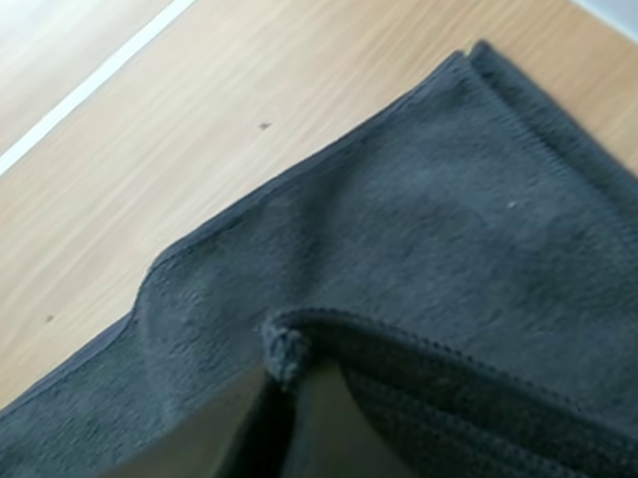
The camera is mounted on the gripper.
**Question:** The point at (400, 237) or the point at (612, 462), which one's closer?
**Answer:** Should be the point at (612, 462).

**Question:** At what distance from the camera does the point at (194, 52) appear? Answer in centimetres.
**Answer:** The camera is 30.5 centimeters from the point at (194, 52).

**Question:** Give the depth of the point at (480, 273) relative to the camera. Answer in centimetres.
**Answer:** 19.5 centimeters, roughly.

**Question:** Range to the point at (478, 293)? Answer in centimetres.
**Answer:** 19.3 centimeters from the camera.

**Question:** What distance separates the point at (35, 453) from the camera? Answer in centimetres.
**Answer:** It's 25.0 centimeters away.

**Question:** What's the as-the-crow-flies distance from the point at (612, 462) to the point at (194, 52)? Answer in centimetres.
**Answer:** Approximately 25.0 centimeters.

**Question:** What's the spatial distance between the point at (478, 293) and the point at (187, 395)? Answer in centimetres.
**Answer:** roughly 10.3 centimeters

